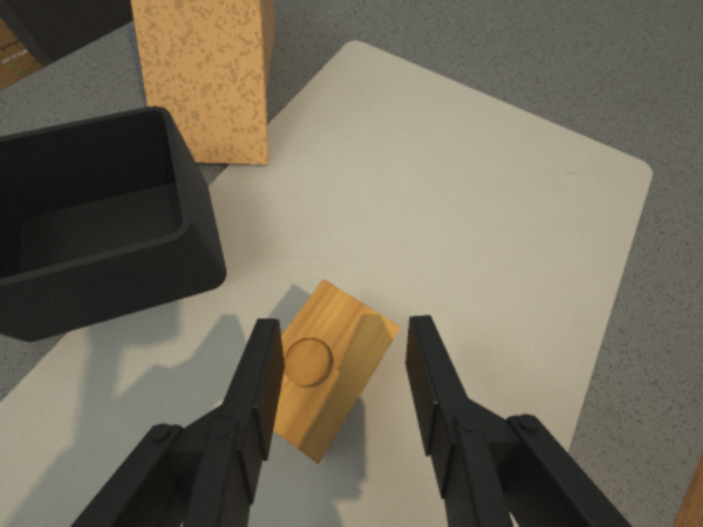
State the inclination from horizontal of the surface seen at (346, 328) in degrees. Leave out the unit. 0
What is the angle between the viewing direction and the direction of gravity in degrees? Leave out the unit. 25
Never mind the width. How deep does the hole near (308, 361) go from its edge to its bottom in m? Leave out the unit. 0.005
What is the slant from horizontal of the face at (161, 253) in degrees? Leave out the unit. 90
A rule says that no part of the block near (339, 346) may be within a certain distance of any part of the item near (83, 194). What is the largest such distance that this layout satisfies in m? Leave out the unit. 0.060
